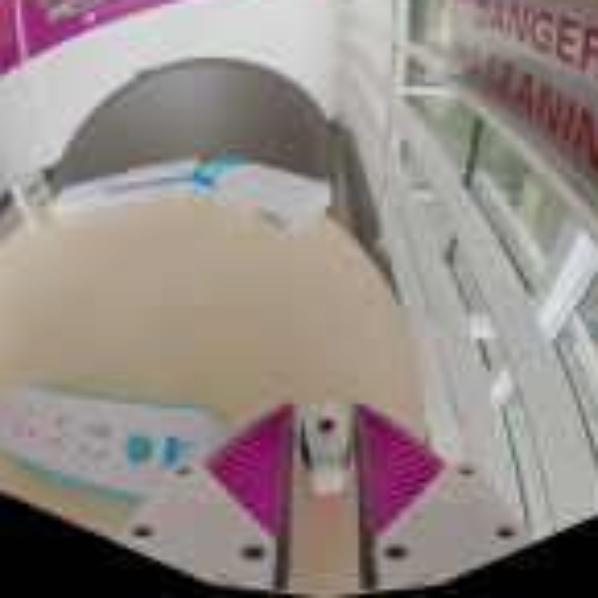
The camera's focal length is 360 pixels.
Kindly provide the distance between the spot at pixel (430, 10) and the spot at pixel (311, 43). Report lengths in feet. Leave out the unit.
2.7
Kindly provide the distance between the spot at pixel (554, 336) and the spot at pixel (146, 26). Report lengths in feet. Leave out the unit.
9.5
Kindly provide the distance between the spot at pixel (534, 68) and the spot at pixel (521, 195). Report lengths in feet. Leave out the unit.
7.4
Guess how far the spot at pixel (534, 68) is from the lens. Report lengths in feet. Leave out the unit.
0.7
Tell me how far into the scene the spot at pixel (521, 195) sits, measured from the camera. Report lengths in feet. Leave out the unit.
6.6
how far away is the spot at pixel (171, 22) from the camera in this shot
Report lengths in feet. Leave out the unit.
5.1
